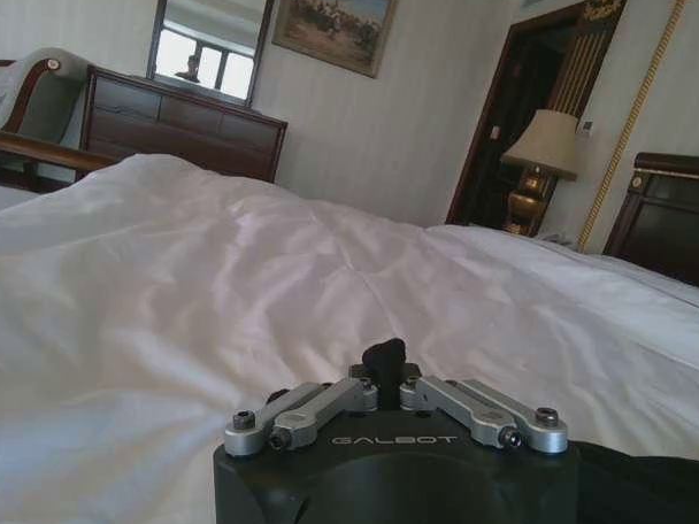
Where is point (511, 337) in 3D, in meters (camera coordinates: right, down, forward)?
(0.235, 0.110, 0.654)

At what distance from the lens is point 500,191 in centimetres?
373.6

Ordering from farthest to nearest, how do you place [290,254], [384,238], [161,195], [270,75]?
[270,75] > [384,238] > [161,195] > [290,254]

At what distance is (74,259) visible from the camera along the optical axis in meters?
0.440

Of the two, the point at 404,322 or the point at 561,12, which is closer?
the point at 404,322

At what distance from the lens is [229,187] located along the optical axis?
123.1 centimetres

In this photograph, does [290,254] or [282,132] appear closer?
[290,254]

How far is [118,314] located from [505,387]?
38.0 centimetres

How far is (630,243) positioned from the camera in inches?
84.00

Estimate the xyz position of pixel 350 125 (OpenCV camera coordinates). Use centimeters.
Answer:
(0.5, -105.0, 350.9)

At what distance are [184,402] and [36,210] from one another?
0.379 m

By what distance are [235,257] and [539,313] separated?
1.864 ft

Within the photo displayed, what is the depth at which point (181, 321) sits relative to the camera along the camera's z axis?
1.367 ft

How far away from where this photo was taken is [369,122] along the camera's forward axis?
3.541 metres

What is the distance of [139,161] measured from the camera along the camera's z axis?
1167mm

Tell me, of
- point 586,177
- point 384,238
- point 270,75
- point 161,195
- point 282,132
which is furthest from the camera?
point 270,75

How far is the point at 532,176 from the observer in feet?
8.523

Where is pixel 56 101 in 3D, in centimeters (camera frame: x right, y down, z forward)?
(-166.7, -91.5, 260.1)

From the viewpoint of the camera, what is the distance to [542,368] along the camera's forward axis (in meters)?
0.578

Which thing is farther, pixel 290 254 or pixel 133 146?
pixel 133 146

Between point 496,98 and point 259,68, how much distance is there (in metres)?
1.831

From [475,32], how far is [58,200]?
364.8 centimetres

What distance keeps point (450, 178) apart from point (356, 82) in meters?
1.106
